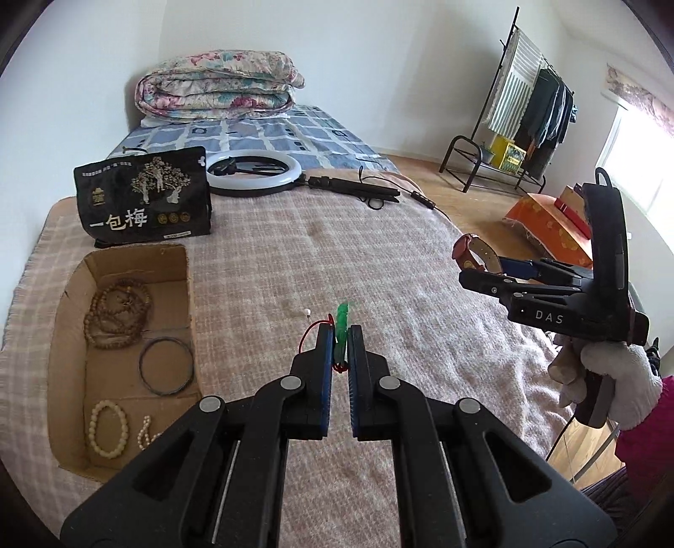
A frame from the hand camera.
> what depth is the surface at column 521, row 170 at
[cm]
Depth: 193.2 cm.
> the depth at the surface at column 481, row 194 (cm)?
Somewhere near 188.0 cm.
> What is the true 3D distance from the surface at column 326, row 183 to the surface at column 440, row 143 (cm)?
My estimate is 197.5 cm.
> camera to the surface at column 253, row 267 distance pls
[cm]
Maybe 35.9 cm.
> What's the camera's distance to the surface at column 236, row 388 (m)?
That's 0.234 m.
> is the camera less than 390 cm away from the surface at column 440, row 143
yes
